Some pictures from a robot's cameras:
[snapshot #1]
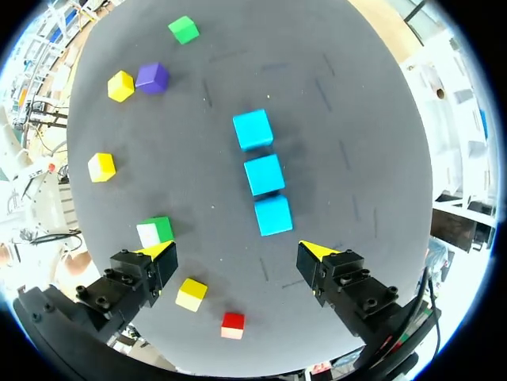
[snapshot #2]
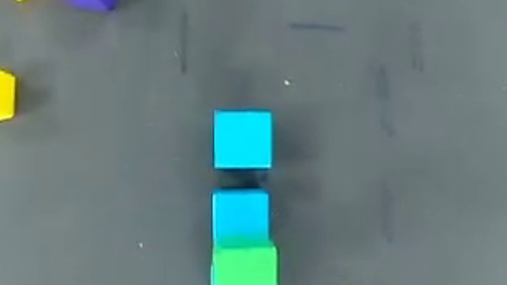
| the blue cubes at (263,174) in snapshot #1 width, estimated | 0.030m |
